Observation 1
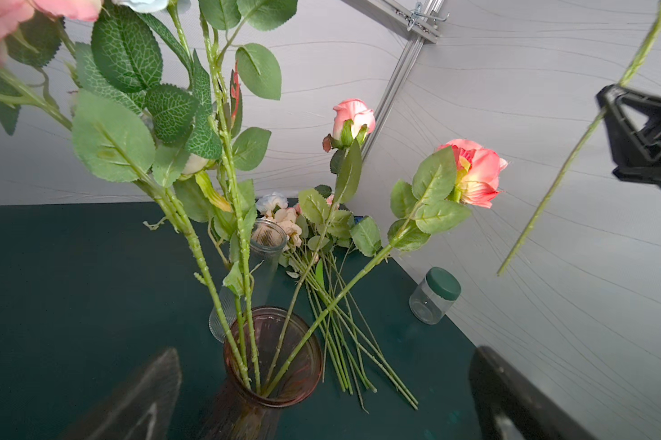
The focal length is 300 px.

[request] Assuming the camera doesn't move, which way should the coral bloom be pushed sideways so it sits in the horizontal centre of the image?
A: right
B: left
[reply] B
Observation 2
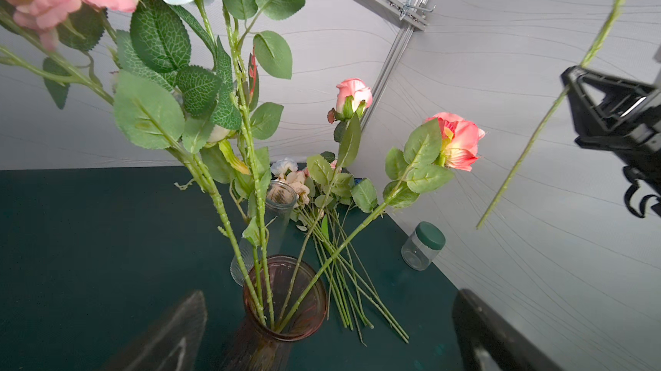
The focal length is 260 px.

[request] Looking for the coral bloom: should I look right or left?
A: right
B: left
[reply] A
